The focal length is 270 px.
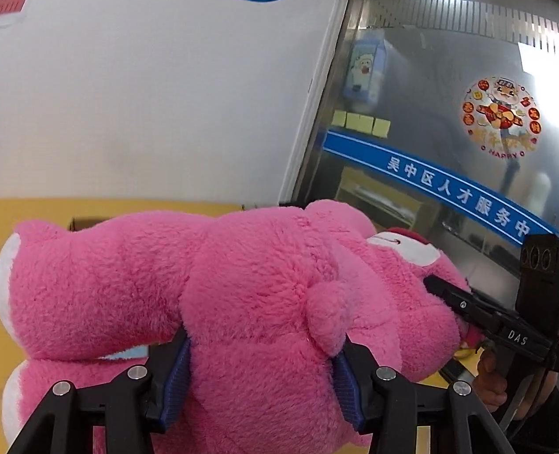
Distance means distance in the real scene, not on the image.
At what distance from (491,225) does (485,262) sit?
11.3 centimetres

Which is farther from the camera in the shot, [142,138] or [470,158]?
[142,138]

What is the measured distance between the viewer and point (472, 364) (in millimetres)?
519

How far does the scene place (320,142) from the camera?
48.70 inches

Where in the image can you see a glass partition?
(463, 143)

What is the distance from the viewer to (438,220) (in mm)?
800

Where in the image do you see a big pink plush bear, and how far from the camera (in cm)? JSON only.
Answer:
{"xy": [264, 297], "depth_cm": 10.2}

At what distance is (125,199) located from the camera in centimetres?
89.4

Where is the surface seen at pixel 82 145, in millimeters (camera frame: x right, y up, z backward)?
(-717, 321, -773)

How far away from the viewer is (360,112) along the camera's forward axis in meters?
1.07

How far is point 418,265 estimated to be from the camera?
0.652 ft

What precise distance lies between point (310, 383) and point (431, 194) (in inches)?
35.57

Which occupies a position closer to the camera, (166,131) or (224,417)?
(224,417)

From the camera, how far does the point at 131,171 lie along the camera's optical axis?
92.1 cm

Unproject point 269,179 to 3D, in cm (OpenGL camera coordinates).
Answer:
(-4.5, 21.7, -123.4)

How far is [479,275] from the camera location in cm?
67.0

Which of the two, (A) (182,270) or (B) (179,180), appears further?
(B) (179,180)

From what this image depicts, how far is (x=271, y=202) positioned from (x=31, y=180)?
1.08 meters
